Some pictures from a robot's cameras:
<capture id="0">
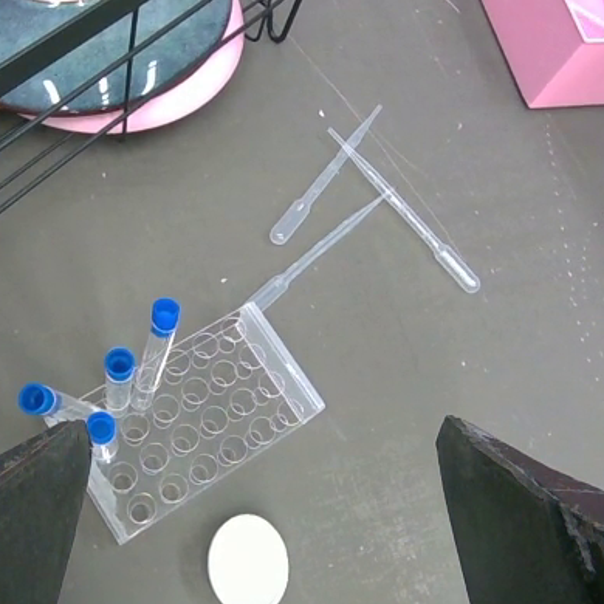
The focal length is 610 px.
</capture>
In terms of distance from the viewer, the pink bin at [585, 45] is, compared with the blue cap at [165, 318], farther.
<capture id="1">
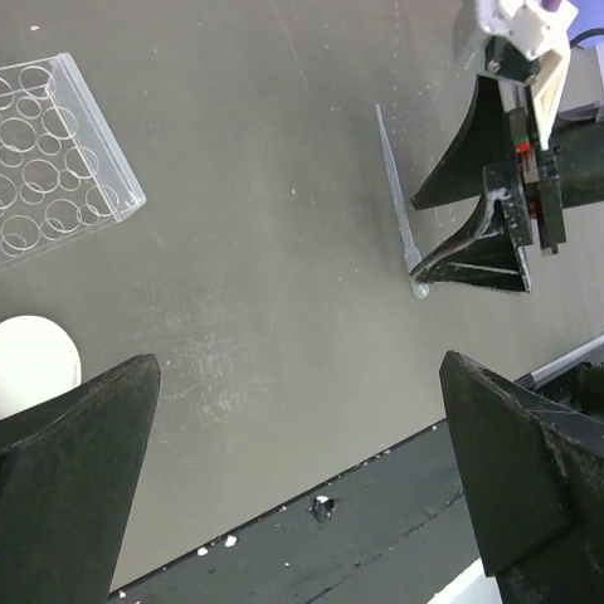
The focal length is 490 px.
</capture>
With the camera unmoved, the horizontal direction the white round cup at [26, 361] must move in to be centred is right.
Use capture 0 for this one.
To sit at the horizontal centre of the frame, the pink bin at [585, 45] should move left.
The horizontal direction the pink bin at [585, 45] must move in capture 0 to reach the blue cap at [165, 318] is left.
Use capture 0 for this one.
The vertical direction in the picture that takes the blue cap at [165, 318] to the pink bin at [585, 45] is up.
